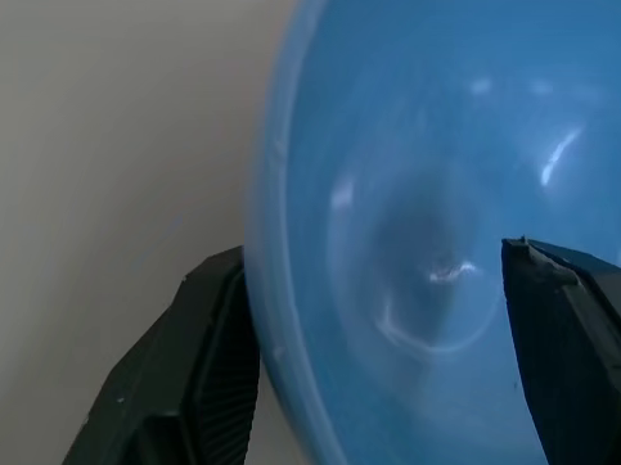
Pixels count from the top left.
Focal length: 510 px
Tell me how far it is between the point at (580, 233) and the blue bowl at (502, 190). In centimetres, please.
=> approx. 2.6 centimetres
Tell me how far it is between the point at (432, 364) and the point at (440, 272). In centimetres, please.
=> approx. 2.2 centimetres
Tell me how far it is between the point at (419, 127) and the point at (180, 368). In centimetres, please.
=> approx. 8.3 centimetres
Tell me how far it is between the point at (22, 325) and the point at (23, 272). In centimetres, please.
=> approx. 1.0 centimetres
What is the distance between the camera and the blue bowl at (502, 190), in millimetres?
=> approx. 134 millimetres
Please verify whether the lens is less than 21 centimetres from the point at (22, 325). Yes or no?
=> yes
